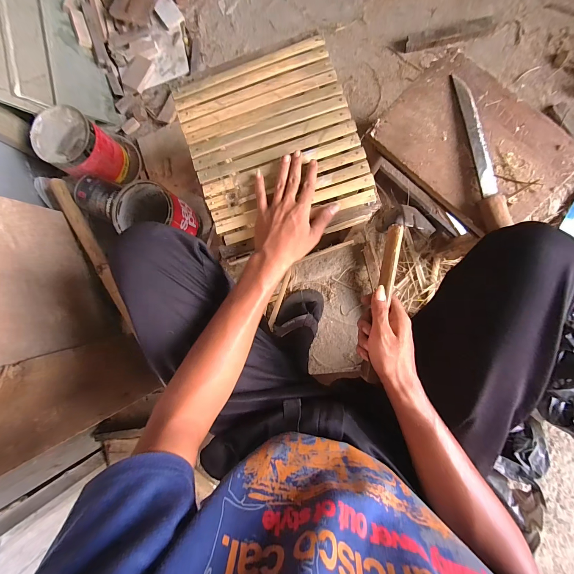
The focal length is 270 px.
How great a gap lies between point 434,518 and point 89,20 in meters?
1.375

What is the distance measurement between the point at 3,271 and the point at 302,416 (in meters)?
0.692

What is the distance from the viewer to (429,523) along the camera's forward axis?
0.871 feet

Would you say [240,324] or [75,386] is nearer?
[240,324]

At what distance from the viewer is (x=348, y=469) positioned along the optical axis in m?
0.295

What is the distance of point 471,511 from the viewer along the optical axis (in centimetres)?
31.3

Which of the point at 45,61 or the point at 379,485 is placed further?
the point at 45,61

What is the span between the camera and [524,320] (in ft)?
1.107

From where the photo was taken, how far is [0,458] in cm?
45.1

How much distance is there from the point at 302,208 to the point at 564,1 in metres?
0.930

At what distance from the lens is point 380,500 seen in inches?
10.54

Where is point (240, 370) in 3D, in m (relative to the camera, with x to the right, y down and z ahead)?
(-0.065, 0.116, 0.379)

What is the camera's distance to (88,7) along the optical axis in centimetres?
81.8

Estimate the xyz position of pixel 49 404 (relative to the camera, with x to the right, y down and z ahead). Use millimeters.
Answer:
(-471, 234, 542)

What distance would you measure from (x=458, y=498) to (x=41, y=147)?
1081 millimetres

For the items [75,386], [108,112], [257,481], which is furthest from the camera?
[108,112]

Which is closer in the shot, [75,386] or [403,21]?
[75,386]

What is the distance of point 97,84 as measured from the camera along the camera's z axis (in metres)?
0.814

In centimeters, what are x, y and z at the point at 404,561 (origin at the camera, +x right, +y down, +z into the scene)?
(9.6, 22.4, 22.3)

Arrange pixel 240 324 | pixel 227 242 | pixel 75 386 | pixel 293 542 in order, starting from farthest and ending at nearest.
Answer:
pixel 75 386, pixel 227 242, pixel 240 324, pixel 293 542

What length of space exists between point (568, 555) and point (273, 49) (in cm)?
129.0

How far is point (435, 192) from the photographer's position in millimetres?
499

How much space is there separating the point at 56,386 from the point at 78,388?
0.044 metres
